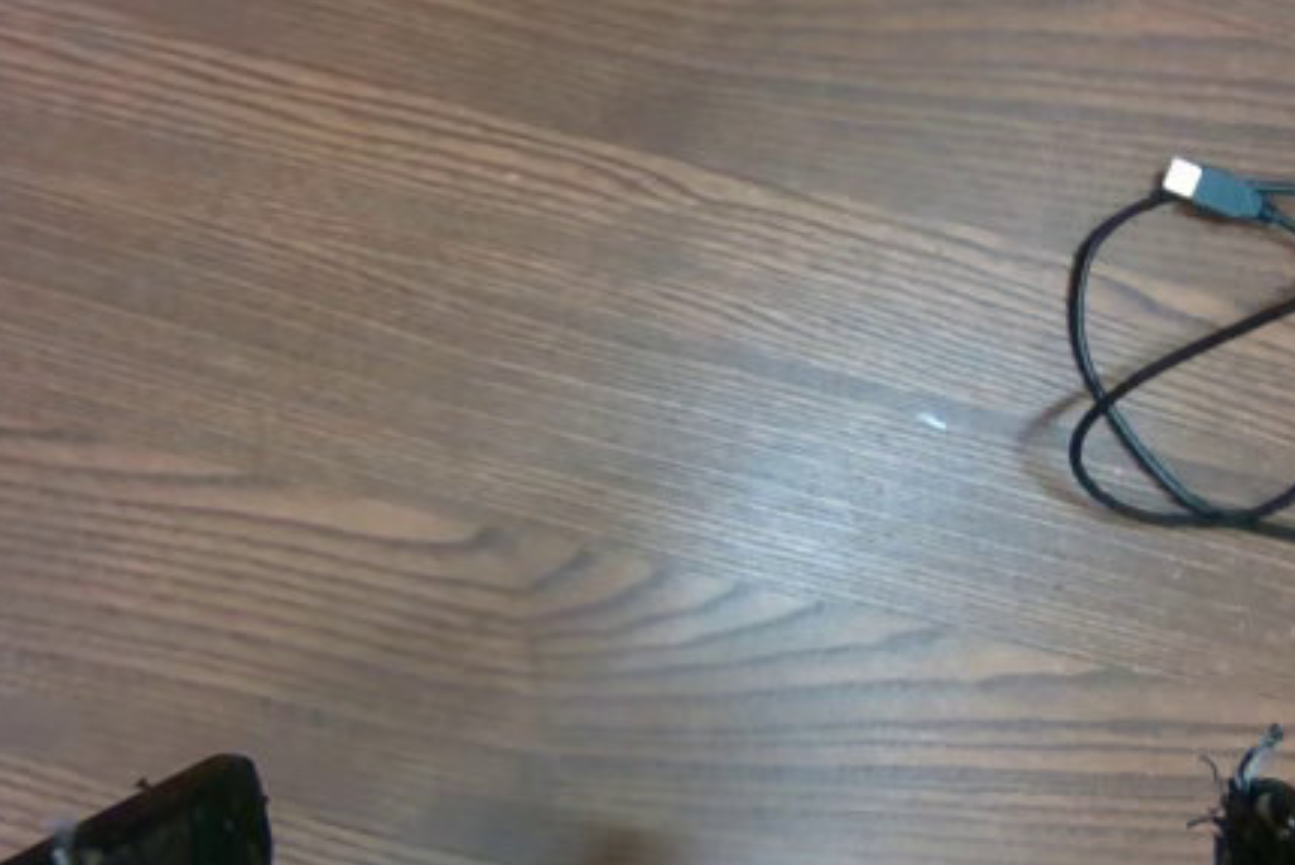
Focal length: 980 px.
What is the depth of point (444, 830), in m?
0.36
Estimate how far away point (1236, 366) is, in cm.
41.0
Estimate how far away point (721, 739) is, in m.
0.38
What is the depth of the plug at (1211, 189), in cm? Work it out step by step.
Actual size ≈ 4.2 cm
Opposite edges: (1165, 174), (1262, 207)
Size in the image = √((1262 − 1165)² + (207 − 174)²) = 102 px
Depth = focal length × actual size / size in the image = 980 × 4.2 / 102 = 40.4 cm
